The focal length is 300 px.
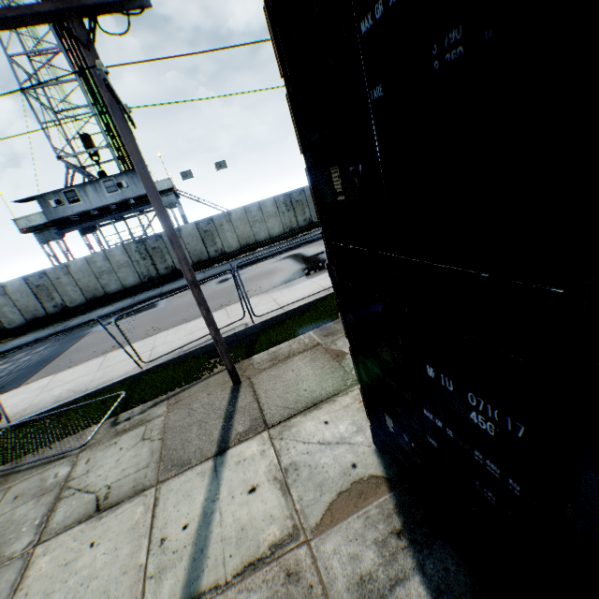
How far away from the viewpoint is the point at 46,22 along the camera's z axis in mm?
4715

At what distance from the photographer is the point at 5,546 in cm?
489

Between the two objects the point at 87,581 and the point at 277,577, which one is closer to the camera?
the point at 277,577

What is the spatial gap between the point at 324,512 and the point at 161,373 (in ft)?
21.6

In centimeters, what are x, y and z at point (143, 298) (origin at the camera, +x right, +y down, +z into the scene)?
(-1002, -9, 1925)

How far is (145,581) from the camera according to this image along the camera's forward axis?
3.80 meters

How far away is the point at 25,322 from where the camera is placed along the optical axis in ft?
64.1

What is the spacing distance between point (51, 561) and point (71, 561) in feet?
1.28

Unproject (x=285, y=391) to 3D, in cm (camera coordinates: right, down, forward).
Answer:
(-29, 199, 646)

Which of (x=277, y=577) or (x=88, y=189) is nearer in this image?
(x=277, y=577)

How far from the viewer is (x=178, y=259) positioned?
19.9 feet

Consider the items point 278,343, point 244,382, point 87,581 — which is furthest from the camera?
point 278,343

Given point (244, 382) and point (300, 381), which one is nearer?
point (300, 381)

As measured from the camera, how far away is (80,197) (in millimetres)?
21625

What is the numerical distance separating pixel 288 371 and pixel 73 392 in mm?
7342

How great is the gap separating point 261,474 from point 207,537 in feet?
3.41

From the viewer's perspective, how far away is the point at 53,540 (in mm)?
4730

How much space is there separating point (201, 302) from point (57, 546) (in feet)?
14.6

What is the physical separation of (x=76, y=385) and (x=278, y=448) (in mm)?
8496

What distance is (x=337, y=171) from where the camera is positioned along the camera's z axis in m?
2.76

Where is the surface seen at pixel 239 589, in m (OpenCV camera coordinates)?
(-0.69, 3.33, 3.44)

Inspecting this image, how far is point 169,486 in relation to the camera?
16.6ft

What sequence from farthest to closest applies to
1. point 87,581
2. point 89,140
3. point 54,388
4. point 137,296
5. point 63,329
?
point 89,140 → point 137,296 → point 63,329 → point 54,388 → point 87,581
